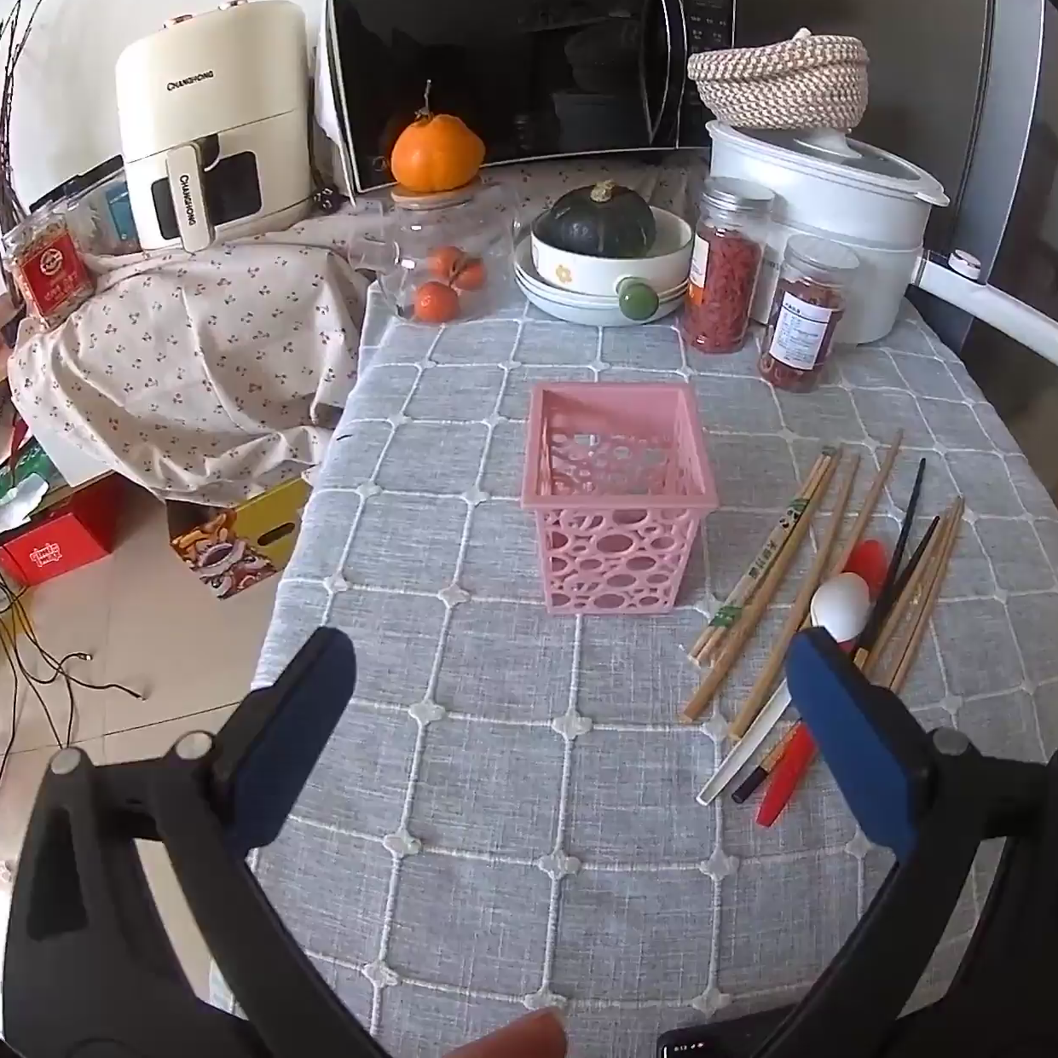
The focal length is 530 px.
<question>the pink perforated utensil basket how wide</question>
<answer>Something like 7.6 cm.</answer>
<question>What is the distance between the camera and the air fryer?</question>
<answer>Around 34.2 cm.</answer>
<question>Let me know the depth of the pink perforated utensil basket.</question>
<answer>Somewhere near 20.3 cm.</answer>
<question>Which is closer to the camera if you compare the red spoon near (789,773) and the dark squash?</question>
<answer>It's the red spoon.</answer>
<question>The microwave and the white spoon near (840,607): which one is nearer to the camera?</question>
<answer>Going with the white spoon.</answer>
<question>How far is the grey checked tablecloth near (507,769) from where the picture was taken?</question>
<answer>Roughly 21.9 cm from the viewpoint.</answer>
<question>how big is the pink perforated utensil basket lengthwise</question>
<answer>It comes to about 11.8 cm.</answer>
